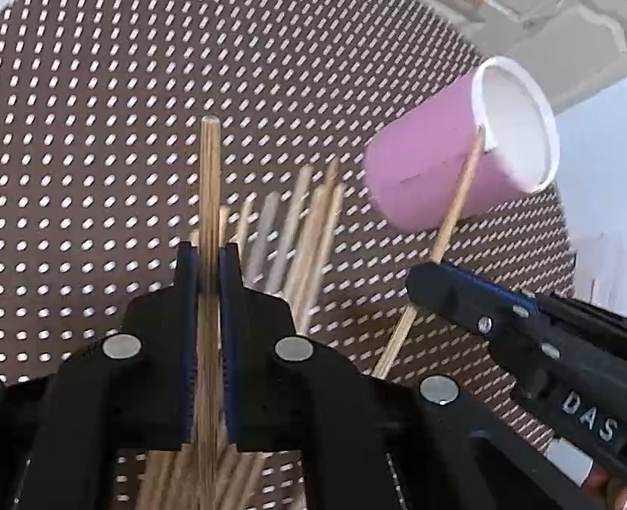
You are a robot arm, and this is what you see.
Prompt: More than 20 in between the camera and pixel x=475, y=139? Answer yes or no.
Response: No.

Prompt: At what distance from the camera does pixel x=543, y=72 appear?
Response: 98.6 cm.

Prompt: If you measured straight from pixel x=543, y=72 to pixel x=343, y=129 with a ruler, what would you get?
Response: 93.0 cm.

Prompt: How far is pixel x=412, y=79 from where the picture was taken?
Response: 35.8 cm.

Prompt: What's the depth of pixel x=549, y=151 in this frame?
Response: 26.3 cm.

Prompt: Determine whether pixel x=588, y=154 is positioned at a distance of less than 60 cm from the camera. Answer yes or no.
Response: No.

